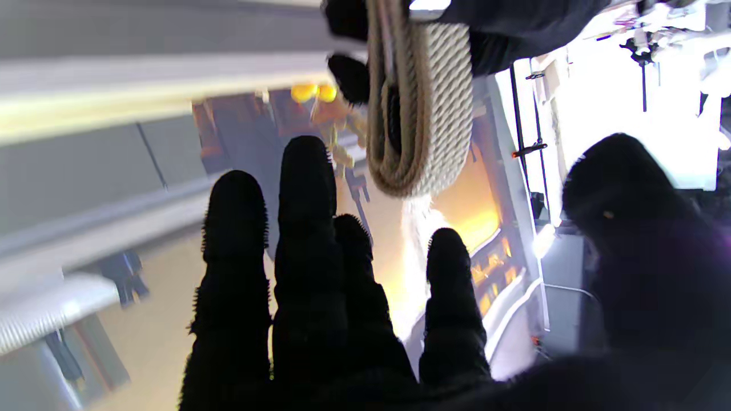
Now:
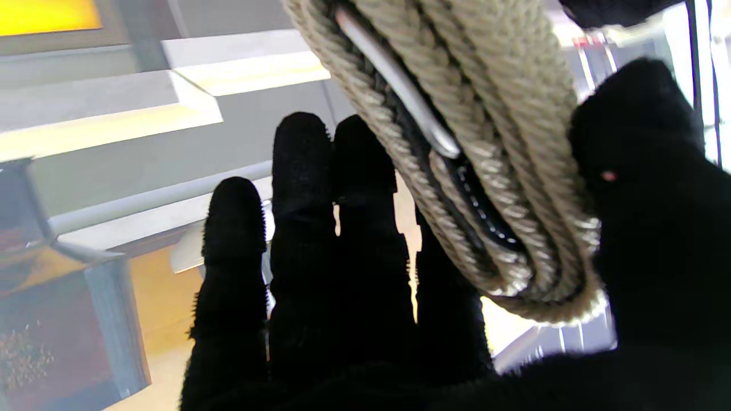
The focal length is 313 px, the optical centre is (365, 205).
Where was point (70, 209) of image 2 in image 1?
out of view
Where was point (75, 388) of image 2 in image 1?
out of view
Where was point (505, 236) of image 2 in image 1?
moved
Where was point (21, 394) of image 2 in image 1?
out of view
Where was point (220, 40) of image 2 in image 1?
out of view
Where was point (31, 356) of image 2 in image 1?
out of view
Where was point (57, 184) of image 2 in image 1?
out of view
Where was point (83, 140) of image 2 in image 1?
out of view
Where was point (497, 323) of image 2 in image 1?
hidden
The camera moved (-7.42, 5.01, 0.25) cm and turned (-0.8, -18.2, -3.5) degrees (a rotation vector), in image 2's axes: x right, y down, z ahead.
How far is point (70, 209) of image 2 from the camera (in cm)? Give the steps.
Same point in image 1: out of view, so can't triangulate
Depth ≈ 29.7 cm
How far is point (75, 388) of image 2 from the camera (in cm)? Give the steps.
Same point in image 1: out of view, so can't triangulate
Depth ≈ 29.3 cm
